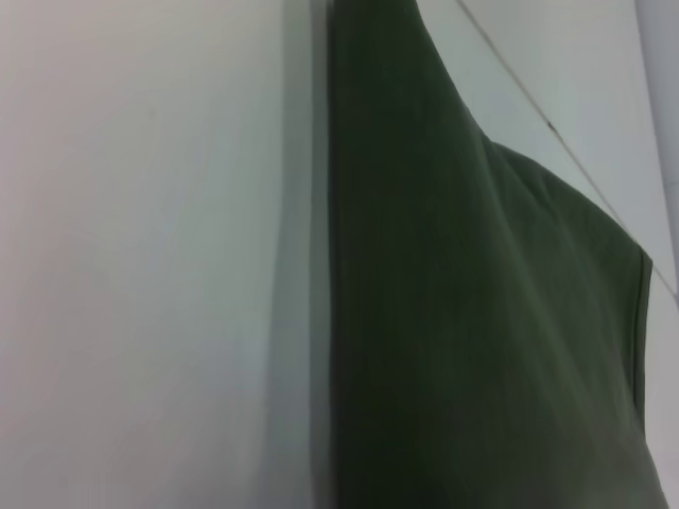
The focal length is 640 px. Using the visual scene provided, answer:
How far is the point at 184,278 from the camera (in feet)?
0.53

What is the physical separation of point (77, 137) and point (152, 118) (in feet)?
0.08

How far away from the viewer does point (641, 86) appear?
0.87 metres

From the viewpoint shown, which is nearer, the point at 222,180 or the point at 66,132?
the point at 66,132

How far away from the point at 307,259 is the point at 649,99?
2.911 feet

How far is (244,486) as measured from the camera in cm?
16.5

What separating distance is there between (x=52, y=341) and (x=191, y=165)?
0.198 feet

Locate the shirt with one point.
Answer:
[477, 319]

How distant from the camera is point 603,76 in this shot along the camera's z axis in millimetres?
664

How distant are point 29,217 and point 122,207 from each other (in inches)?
0.90

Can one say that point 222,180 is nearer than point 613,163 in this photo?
Yes

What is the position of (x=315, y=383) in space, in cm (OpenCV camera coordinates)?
(-0.5, 3.8, 19.5)

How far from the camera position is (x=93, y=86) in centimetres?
15.1

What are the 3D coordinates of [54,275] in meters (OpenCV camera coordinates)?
(-0.057, 0.003, 0.134)

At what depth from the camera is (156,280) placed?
15.4 centimetres

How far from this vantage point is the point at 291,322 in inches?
7.53

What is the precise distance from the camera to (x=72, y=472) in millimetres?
129

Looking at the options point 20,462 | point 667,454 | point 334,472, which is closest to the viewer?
point 20,462
